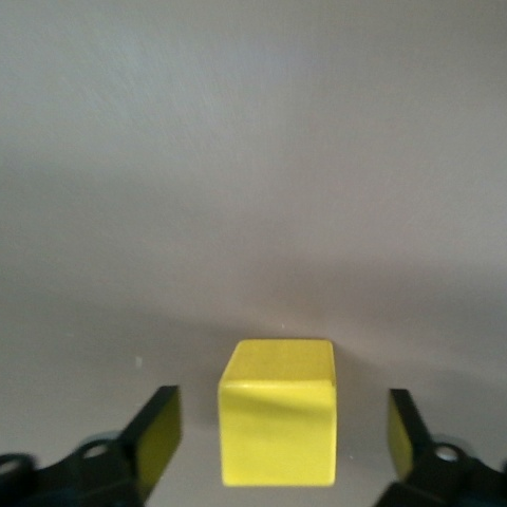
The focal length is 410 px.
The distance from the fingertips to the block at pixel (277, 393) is 0.7 cm.
